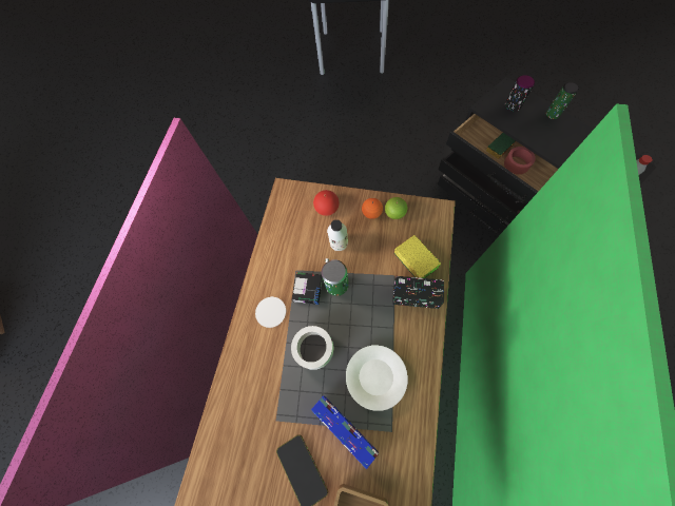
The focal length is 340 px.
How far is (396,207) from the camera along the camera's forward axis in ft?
3.234

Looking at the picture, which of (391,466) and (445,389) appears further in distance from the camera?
(445,389)

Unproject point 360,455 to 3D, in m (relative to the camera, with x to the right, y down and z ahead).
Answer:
(0.052, 0.465, 0.773)

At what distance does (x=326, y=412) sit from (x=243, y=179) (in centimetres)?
143.8

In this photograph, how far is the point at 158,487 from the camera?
4.458 ft

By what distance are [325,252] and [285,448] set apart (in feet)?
1.711

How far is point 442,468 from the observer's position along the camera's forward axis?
1318 millimetres

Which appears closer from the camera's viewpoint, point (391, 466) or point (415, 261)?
point (391, 466)

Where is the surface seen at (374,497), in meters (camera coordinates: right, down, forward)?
(0.084, 0.547, 0.755)

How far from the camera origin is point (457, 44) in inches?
85.93

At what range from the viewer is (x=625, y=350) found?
1.752 feet

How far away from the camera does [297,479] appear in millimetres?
791

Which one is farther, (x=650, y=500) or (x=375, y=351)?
(x=375, y=351)

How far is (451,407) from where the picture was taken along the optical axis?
1.396 m

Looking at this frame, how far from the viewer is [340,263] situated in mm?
863

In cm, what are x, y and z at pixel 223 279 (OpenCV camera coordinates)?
(-46.4, 10.9, 136.8)

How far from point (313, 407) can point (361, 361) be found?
6.41 inches

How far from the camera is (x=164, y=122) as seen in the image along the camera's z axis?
2.099m

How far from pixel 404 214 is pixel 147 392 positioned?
0.926 metres

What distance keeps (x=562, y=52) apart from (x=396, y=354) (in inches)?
91.07

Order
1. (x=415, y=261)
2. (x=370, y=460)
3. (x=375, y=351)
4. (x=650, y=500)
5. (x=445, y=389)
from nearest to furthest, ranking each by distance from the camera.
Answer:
(x=650, y=500) → (x=370, y=460) → (x=375, y=351) → (x=415, y=261) → (x=445, y=389)

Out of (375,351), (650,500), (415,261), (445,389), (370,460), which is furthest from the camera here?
(445,389)

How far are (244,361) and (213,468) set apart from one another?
25.4cm
